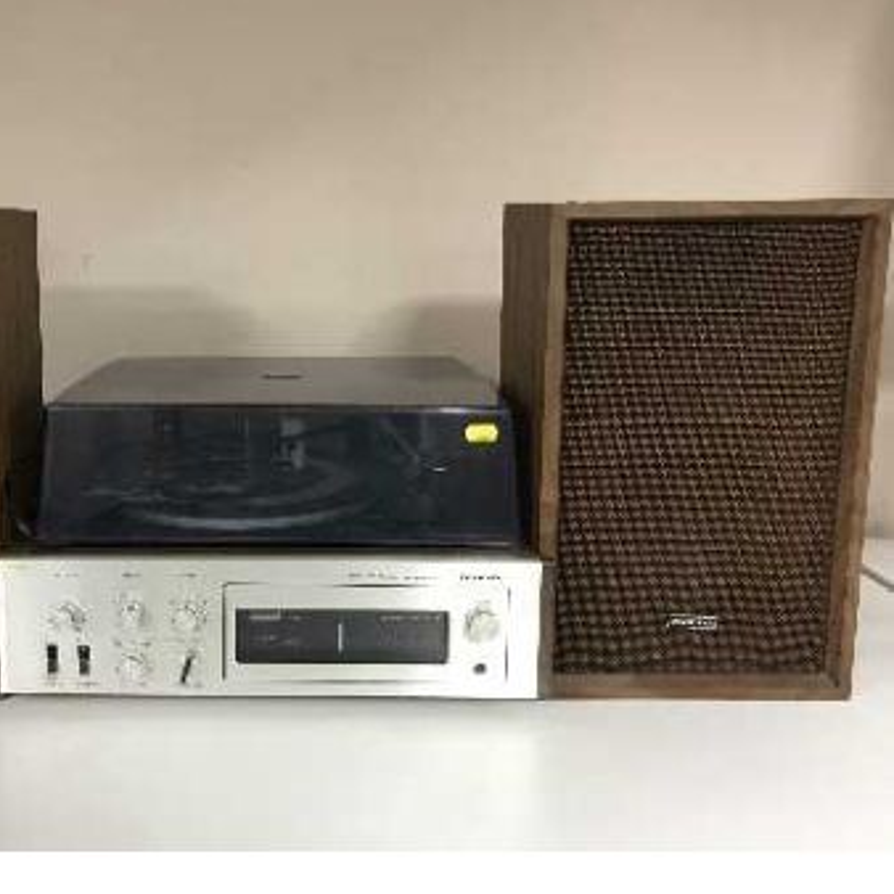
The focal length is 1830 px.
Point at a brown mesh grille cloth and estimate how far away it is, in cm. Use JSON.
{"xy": [699, 443], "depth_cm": 141.3}
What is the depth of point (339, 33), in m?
1.80
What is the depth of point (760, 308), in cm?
139.4
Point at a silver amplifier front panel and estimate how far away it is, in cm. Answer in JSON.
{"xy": [271, 622], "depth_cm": 141.9}
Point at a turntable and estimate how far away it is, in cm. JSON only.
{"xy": [276, 532], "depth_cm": 144.3}
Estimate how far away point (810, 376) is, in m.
1.41
